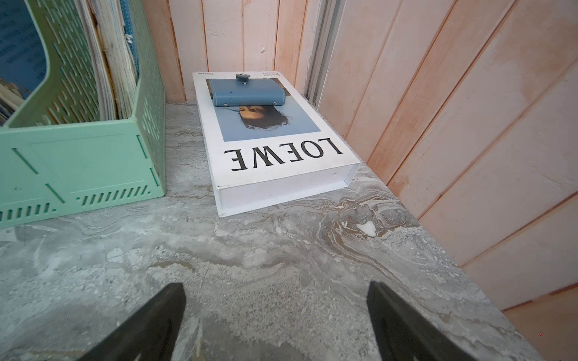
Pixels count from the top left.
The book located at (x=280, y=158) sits 157 mm from the gripper's fingertips.
